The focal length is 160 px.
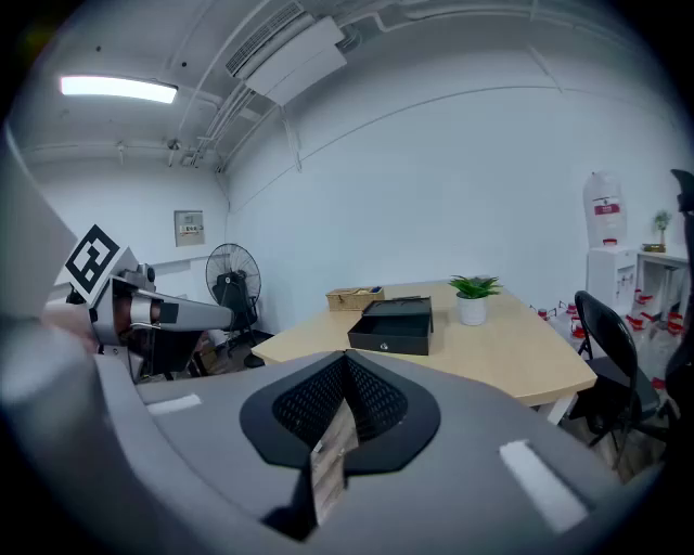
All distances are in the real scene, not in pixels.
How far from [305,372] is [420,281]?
4.012 feet

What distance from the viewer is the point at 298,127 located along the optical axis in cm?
139.7

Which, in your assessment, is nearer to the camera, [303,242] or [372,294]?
[372,294]

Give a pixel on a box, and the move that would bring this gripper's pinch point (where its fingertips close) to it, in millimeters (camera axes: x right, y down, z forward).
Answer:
(392, 326), offset (163, 135, 449)

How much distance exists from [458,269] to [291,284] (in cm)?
165.3

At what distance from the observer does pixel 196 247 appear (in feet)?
6.367

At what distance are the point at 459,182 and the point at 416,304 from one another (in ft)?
3.069

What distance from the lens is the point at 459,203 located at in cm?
92.7

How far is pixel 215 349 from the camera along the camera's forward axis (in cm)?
185.1

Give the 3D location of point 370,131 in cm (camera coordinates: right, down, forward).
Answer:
(18.2, -116.5, 108.6)

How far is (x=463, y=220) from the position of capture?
937 millimetres

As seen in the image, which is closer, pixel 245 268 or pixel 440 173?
pixel 440 173

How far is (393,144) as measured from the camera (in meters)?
1.037

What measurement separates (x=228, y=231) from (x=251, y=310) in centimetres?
144.2

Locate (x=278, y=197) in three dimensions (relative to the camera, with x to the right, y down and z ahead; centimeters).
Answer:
(-80.2, -87.5, 169.9)

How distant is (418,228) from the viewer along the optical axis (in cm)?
109.4

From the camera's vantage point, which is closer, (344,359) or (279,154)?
(344,359)

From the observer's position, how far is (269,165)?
169.4 centimetres
